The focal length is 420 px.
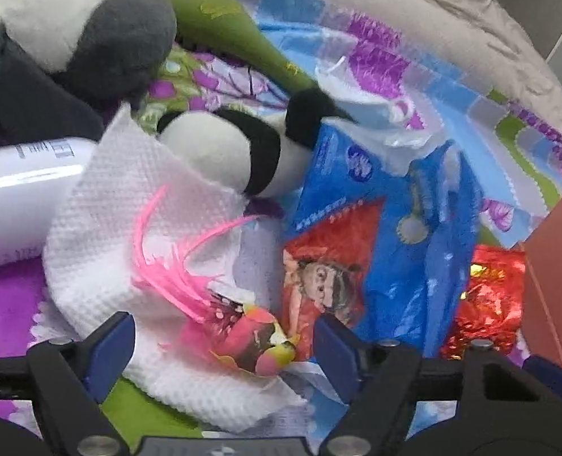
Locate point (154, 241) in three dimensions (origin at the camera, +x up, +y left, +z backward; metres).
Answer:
(-0.007, 0.062, -0.205)

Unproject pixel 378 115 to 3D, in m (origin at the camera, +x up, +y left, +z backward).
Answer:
(0.063, -0.057, -0.232)

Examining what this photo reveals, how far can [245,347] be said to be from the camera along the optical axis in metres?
0.179

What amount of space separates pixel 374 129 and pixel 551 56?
6.366ft

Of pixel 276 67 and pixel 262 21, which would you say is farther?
pixel 262 21

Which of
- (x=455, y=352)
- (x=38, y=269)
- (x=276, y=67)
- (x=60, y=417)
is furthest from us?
(x=276, y=67)

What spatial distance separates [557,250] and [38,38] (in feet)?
1.301

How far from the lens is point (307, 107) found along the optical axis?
231 mm

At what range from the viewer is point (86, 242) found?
186mm

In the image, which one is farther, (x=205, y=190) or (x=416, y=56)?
(x=416, y=56)

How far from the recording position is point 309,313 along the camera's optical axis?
208mm

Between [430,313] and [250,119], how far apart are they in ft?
0.491

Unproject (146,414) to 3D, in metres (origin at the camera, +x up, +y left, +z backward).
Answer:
(-0.081, 0.056, -0.164)

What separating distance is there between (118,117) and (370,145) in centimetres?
13.1

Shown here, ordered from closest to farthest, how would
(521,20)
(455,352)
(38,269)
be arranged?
(38,269) → (455,352) → (521,20)

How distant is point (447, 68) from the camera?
547 millimetres

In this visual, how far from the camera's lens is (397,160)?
21.9 centimetres

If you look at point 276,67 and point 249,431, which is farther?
point 276,67

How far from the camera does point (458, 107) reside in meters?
0.530

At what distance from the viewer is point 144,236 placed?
0.664 feet

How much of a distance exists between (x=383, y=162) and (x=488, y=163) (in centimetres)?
32.1

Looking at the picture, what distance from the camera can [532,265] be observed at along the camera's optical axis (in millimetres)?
315

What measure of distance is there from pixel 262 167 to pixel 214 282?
0.075 meters
